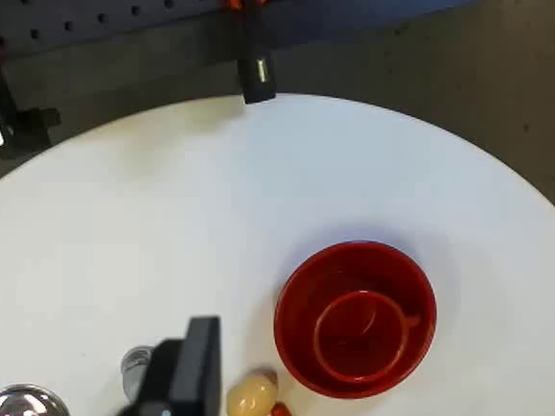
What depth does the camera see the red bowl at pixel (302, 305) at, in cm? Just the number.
66.3
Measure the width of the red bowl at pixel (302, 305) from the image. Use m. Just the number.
0.153
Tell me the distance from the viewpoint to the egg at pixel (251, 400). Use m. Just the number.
0.693
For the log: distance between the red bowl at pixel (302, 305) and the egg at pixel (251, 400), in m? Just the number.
0.111
